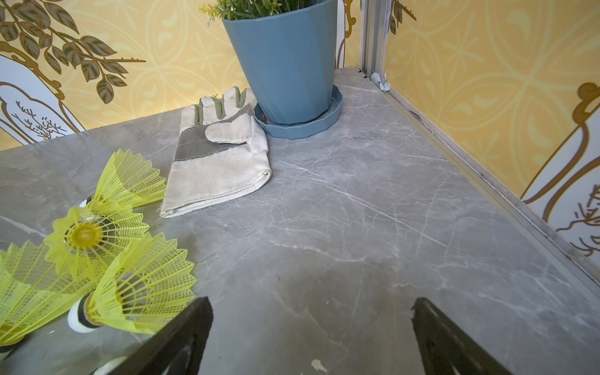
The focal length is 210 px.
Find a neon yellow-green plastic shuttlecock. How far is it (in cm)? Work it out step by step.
Pixel: (130, 184)
Endpoints: (127, 204), (133, 153)
Size in pixels = sqrt((133 - 127)**2 + (204 - 153)**2) = 51 px
Real size ~ 5.8 cm
Depth = focal length * real size / size in pixels = 210 * 5.8 / 51 = 23.9 cm
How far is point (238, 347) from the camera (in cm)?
14.8
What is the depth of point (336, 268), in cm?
17.5
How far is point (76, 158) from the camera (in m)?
0.347
